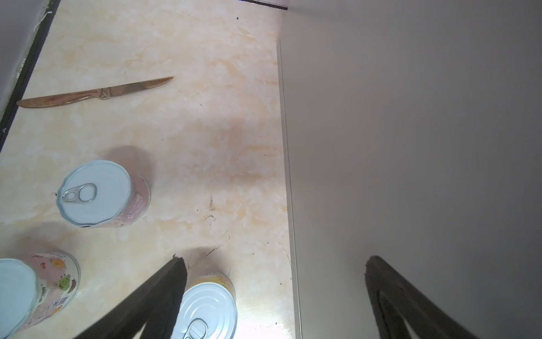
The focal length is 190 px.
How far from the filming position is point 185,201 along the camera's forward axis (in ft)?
0.98

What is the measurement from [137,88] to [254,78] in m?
0.21

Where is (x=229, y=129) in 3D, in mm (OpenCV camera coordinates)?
(-81, -56, 352)

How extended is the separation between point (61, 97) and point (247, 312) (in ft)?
1.40

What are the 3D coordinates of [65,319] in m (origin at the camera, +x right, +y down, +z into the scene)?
(-0.254, 0.180, 0.231)

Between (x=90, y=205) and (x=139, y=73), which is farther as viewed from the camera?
(x=139, y=73)

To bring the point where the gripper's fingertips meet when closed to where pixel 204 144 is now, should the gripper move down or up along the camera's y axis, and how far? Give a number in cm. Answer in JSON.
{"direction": "up", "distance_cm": 7.8}

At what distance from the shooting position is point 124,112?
1.047 feet

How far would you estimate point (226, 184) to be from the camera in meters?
0.32

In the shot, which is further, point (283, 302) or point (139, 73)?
point (139, 73)

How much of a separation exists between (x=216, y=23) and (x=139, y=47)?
0.16 meters

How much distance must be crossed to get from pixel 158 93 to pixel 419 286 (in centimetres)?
41.6

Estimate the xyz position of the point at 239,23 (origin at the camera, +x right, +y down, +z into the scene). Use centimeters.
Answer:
(-8.0, -29.6, 43.6)

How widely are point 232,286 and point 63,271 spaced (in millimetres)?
201

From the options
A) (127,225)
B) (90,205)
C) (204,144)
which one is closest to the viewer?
(90,205)

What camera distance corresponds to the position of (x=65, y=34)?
33.7 cm

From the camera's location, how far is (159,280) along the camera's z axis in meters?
0.08

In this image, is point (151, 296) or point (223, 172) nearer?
point (151, 296)

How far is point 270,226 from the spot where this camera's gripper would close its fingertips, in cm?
22.7

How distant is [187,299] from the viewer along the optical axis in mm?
214

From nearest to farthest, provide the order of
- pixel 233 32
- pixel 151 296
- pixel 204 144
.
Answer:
pixel 151 296
pixel 204 144
pixel 233 32

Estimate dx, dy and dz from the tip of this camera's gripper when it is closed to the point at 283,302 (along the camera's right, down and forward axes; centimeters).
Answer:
(1.6, 15.0, 19.3)

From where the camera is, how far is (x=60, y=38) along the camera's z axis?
13.09 inches

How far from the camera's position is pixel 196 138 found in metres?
0.33

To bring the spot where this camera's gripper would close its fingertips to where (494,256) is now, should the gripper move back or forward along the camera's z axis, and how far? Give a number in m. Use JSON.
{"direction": "back", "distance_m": 0.017}

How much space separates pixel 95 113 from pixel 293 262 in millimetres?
392

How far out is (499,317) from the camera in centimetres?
7.5
